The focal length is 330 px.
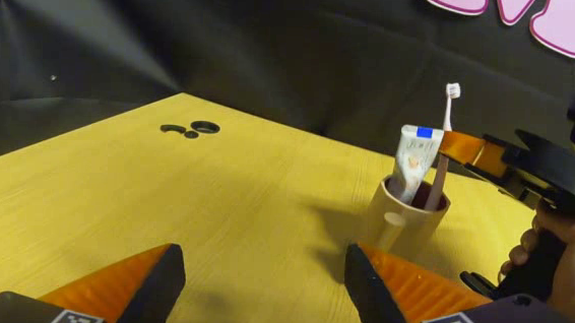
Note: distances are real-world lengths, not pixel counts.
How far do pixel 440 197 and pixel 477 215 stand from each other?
0.22m

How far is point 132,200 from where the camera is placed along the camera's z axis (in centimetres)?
31.5

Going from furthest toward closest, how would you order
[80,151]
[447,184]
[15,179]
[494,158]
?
[447,184] → [80,151] → [15,179] → [494,158]

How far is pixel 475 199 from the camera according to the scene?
487 millimetres

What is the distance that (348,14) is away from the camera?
0.46m

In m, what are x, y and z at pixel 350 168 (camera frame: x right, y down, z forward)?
(0.100, 0.014, 0.506)

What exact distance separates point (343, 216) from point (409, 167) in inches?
4.98

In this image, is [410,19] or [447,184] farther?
[447,184]

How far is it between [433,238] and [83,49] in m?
0.70

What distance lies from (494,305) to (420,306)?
0.03m

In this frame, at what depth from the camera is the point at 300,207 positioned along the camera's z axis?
0.38 m

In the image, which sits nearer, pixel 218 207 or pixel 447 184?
pixel 218 207

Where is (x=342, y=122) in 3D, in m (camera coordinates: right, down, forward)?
(0.101, -0.079, 0.582)

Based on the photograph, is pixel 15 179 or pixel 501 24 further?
pixel 501 24

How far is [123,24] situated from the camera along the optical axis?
0.52 metres

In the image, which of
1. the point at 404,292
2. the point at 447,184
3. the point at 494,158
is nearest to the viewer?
the point at 404,292

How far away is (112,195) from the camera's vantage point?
12.25 inches

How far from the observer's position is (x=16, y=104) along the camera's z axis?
0.48 meters

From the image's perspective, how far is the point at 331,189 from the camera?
434 mm

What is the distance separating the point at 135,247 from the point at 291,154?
29.3 cm

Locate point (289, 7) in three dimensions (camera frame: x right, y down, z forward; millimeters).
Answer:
(5, -283, 476)

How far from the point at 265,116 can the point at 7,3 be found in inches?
23.30

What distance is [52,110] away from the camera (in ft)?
1.73
